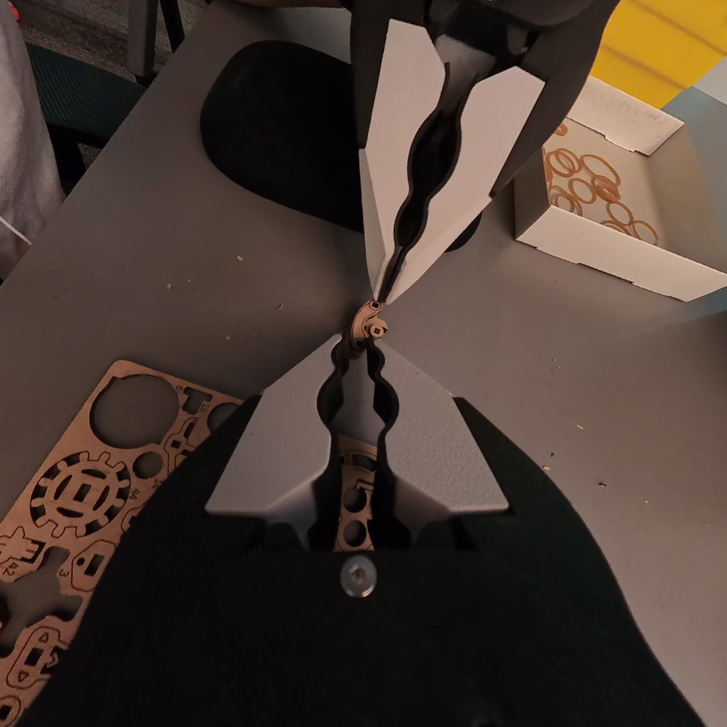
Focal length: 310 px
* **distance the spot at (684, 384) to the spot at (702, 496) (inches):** 3.1
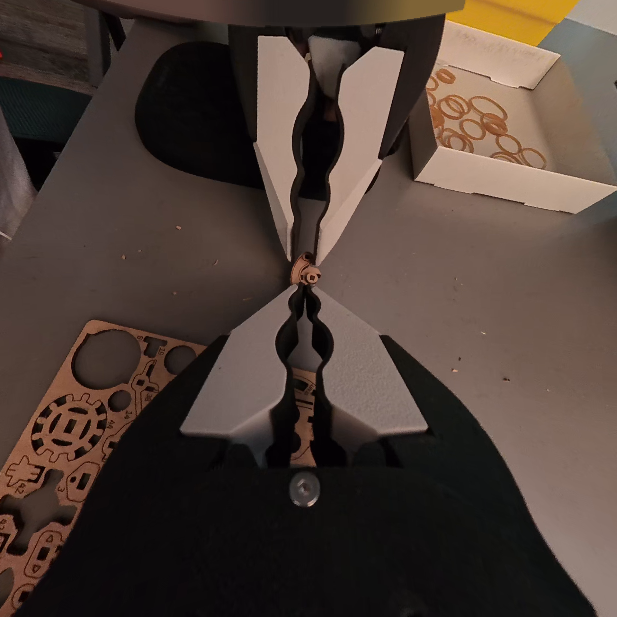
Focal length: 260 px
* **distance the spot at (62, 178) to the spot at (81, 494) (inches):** 7.3
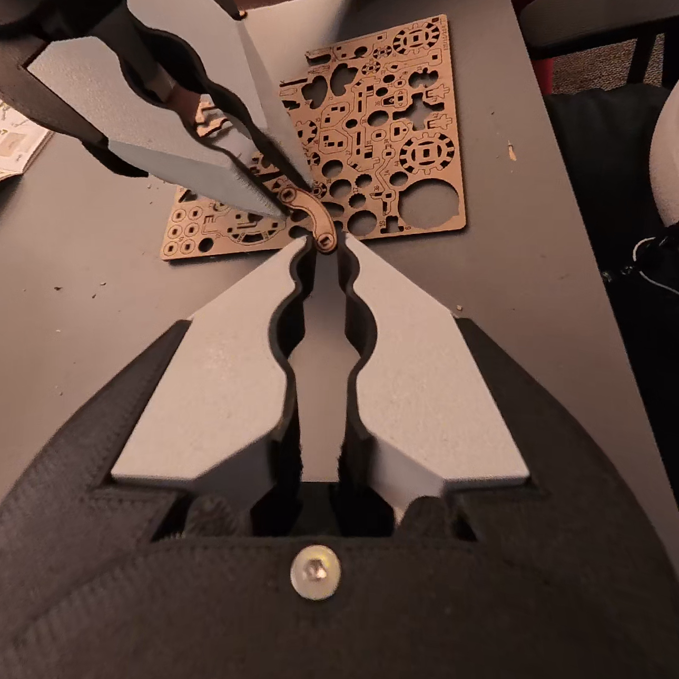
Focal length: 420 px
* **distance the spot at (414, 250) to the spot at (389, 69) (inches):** 5.3
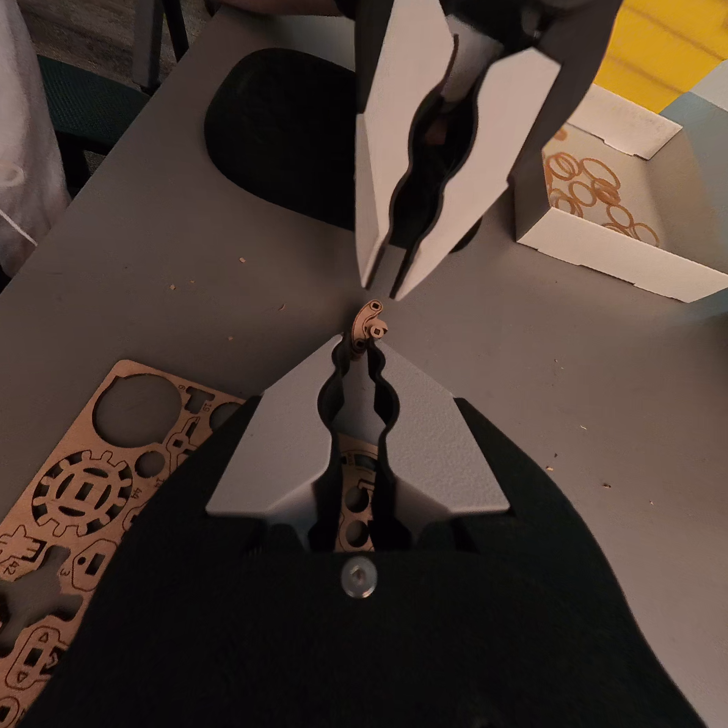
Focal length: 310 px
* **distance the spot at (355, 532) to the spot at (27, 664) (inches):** 4.4
